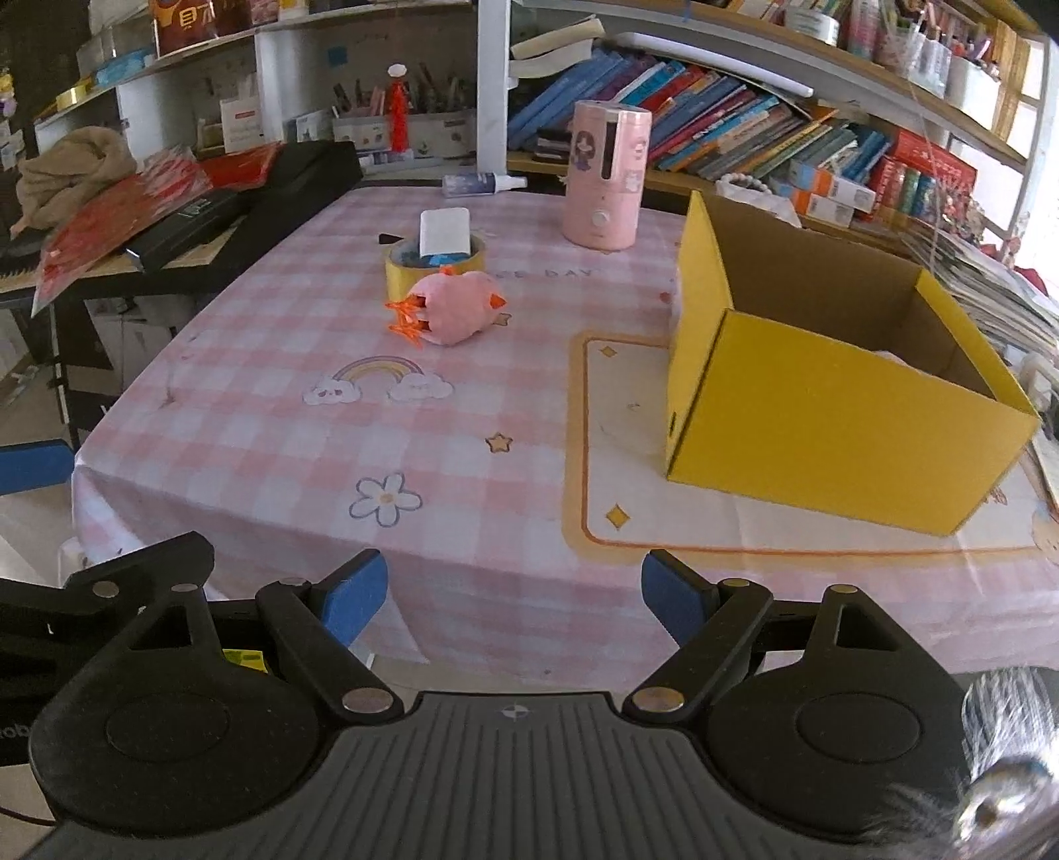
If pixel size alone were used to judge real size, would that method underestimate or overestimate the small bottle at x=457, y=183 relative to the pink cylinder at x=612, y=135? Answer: underestimate
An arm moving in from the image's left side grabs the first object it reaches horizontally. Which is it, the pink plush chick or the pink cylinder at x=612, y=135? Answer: the pink plush chick
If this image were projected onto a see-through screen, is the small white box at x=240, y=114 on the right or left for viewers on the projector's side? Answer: left
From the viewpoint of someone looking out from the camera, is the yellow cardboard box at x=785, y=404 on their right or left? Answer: right
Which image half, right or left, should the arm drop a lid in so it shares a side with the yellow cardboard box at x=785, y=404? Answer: right
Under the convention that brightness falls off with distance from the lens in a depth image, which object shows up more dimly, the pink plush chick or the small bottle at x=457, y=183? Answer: the small bottle
